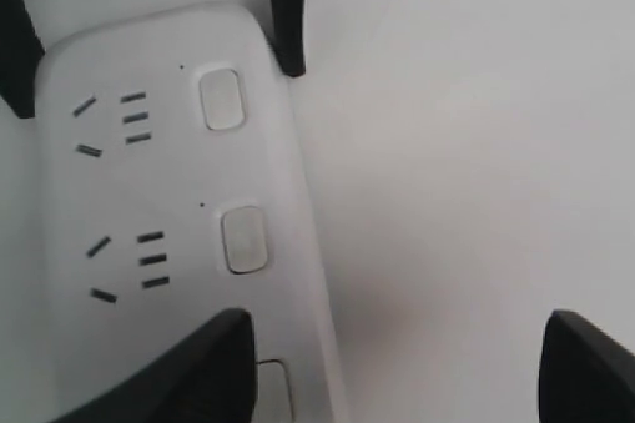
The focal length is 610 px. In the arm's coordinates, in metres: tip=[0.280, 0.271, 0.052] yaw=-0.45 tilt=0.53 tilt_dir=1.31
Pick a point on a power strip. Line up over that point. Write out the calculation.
Power strip: at (179, 215)
Going straight down, the gripper lands at: (412, 365)
Error right in the image: about -0.064 m
Error up in the image: about 0.040 m
Image right, in the arm's axes = (cos(yaw), sin(yaw)) = (cos(-0.45), sin(-0.45)) = (0.900, -0.435)
Image up, in the arm's axes = (-sin(yaw), cos(yaw)) = (0.435, 0.900)
Move = error right * image right + error up * image up = -0.064 * (0.900, -0.435) + 0.040 * (0.435, 0.900) = (-0.040, 0.064) m
New position = tip + move = (0.280, 0.271) + (-0.040, 0.064) = (0.240, 0.335) m
Distance to move = sqrt((-0.040)^2 + 0.064^2) = 0.075 m
Lined up before the move (within 0.02 m)? 0.075 >= 0.02, so no
